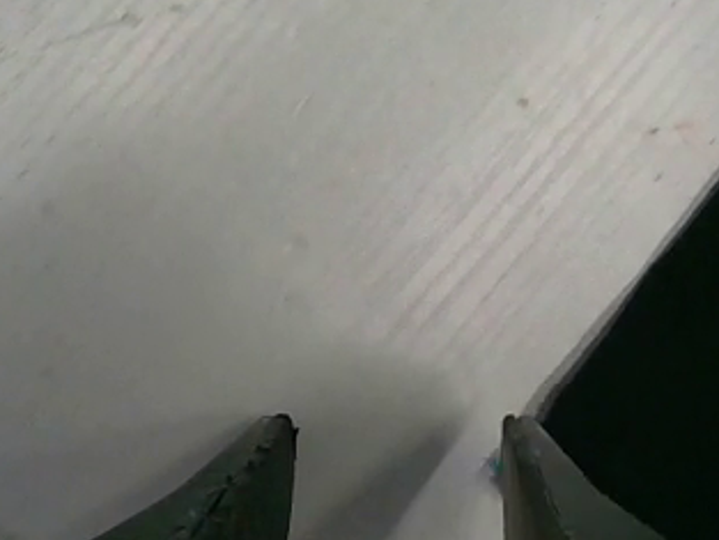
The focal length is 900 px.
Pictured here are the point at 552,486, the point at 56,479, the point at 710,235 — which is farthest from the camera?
the point at 710,235

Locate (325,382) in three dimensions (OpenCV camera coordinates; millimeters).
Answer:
(-6, 19, 154)

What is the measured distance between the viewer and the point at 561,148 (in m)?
0.161

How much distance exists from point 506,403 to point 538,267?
0.026 metres

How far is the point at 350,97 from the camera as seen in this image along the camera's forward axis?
15.0 cm

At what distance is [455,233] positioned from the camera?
158mm

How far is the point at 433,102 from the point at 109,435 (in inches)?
3.01

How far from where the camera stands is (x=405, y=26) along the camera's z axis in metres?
0.151

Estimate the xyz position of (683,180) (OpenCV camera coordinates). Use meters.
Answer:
(0.063, -0.017, 0.169)

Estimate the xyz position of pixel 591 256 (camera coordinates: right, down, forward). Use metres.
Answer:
(0.044, -0.003, 0.165)

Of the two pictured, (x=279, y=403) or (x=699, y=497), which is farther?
(x=699, y=497)

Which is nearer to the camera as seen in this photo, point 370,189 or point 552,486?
point 552,486

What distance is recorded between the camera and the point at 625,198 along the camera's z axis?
166mm

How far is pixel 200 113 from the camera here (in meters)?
0.144

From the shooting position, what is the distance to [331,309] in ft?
0.503

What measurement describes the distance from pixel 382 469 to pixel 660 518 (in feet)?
0.196

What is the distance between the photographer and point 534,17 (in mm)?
157

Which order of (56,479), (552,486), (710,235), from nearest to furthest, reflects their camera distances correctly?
(552,486) → (56,479) → (710,235)

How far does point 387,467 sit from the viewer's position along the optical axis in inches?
6.26

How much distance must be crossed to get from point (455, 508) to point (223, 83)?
0.279 feet

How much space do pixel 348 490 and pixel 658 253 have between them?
0.074 metres

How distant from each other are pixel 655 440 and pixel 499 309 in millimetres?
43

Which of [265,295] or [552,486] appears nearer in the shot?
[552,486]
